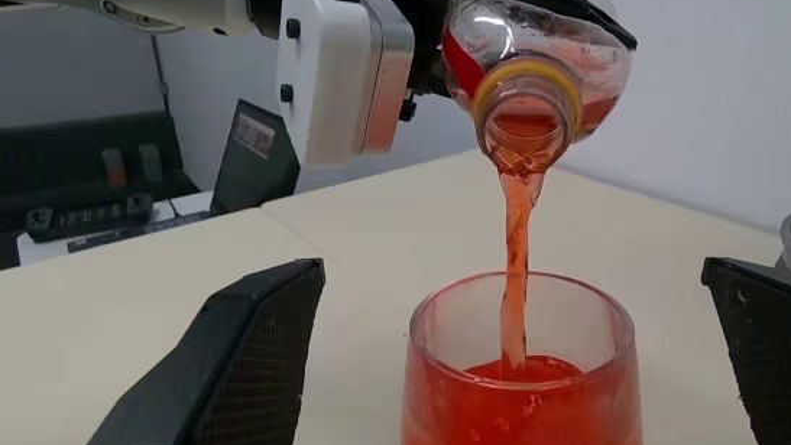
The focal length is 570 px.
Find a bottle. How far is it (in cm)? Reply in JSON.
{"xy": [538, 75], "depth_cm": 16.9}
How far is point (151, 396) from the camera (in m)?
0.060
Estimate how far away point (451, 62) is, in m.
0.185
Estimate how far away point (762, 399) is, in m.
0.083
